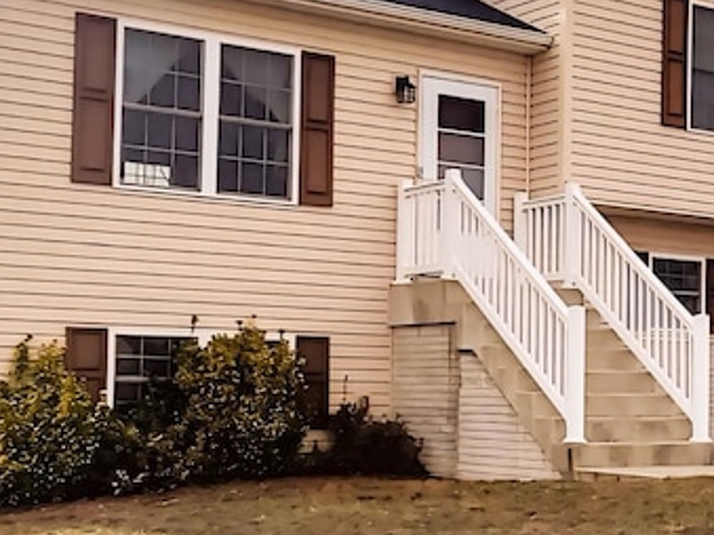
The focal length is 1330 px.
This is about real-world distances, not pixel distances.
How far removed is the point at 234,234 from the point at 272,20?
216 cm

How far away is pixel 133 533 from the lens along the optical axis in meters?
8.99

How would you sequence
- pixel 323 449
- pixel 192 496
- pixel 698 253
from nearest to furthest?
pixel 192 496 < pixel 323 449 < pixel 698 253

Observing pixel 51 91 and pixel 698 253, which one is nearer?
pixel 51 91

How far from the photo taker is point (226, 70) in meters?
12.8

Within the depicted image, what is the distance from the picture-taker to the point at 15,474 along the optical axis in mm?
10881

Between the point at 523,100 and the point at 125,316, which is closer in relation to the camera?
the point at 125,316

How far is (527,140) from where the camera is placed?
14.7 metres

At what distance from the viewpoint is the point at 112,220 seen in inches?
474

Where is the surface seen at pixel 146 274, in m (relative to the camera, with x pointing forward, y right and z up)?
(12.22, -1.93, -0.07)

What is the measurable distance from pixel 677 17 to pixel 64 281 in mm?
7626

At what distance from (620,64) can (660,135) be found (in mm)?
955

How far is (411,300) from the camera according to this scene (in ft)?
43.8

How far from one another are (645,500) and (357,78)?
575 centimetres

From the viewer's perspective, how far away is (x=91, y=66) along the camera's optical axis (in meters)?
11.9

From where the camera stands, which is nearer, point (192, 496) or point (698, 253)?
point (192, 496)

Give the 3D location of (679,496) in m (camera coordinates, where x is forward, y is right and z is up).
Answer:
(9.70, 2.31, -1.64)

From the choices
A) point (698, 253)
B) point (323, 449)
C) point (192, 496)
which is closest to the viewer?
point (192, 496)

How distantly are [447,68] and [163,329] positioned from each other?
4289mm

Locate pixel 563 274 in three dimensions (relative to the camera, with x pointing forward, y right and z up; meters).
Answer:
(13.51, 2.08, -0.07)

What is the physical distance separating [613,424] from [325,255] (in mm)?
3377

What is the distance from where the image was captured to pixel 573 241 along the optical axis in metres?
13.4

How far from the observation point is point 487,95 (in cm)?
1446
